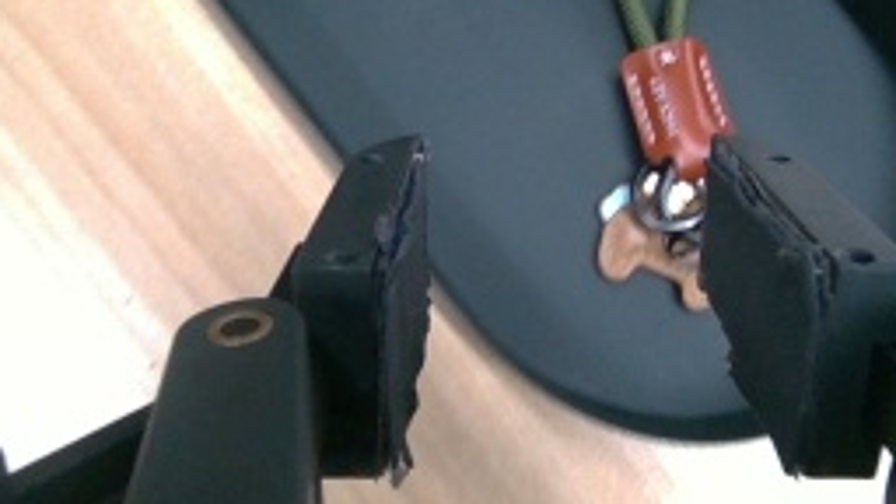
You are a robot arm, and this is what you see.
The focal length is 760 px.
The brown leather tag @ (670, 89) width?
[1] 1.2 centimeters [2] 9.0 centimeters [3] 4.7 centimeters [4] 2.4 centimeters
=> [4]
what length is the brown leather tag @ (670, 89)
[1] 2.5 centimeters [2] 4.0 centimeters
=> [2]
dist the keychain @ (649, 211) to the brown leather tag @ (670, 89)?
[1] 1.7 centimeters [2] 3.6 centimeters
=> [2]
